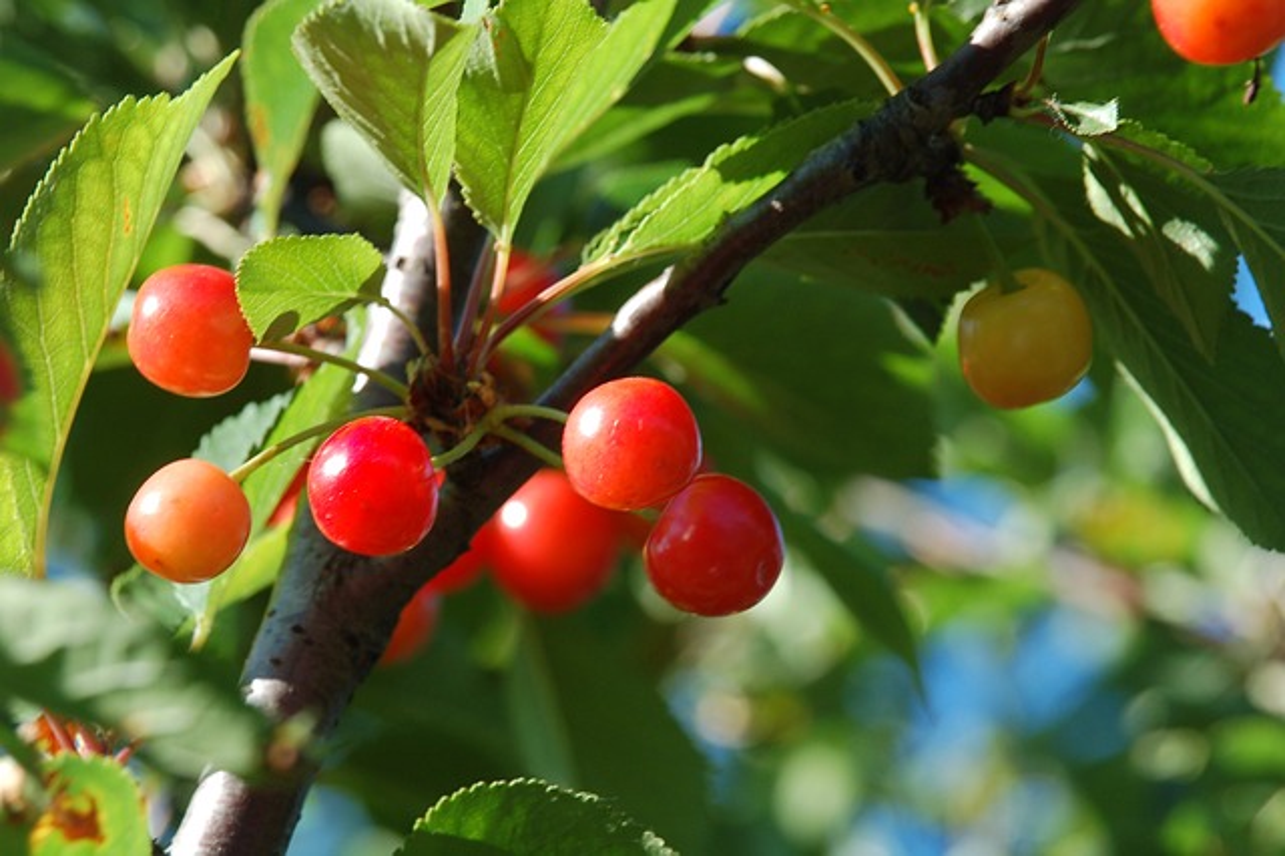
Input: depth from camera for the ripening cherry at 374,487
Output: about 30.9 centimeters
Input: Tell me the distance between the cherry stem at 308,437 and the spot at pixel 737,561.
Output: about 5.7 centimeters
Input: In terms of distance from the camera, does the spot at pixel 83,611 exceed the spot at pixel 611,467?
Output: no
Input: Let me know the depth of the cherry stem at 308,437.
Output: about 32.8 centimeters
